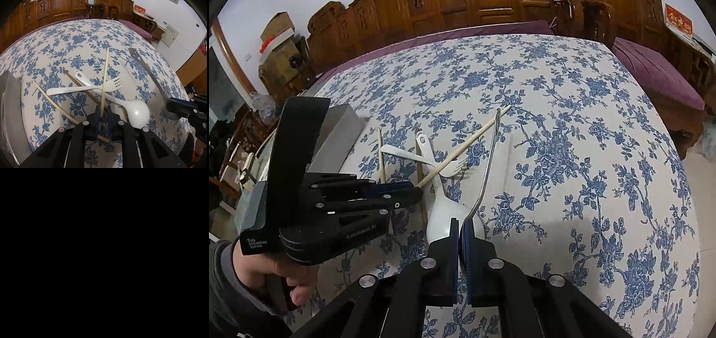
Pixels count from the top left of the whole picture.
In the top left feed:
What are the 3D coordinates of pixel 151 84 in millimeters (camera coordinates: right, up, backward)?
(129, 11, -185)

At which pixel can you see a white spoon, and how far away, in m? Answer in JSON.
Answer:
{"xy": [134, 110], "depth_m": 0.121}

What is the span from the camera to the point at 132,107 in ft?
0.404

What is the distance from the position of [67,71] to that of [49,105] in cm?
8.1

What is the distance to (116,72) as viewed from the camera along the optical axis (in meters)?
0.179

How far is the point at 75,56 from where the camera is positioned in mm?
180

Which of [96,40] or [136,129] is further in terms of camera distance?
[96,40]

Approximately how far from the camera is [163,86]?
19.3 cm

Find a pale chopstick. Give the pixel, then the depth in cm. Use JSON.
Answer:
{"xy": [105, 77], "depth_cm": 16.3}

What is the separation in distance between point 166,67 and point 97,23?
415 millimetres

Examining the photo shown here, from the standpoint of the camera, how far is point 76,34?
9.31 inches

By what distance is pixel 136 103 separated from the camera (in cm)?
12.7

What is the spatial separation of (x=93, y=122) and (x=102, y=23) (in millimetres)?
488

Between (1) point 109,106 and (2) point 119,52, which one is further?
(2) point 119,52

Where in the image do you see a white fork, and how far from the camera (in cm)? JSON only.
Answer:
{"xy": [82, 89], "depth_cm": 14.1}

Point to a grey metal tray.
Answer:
(9, 103)

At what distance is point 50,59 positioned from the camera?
16.4 cm

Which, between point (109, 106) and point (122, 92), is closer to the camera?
point (109, 106)

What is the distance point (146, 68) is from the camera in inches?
4.75

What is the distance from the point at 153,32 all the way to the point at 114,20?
0.804m

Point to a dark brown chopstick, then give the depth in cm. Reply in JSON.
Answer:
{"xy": [77, 82], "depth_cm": 14.7}

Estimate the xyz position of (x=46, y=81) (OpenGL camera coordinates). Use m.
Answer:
(-0.119, 0.014, -0.137)
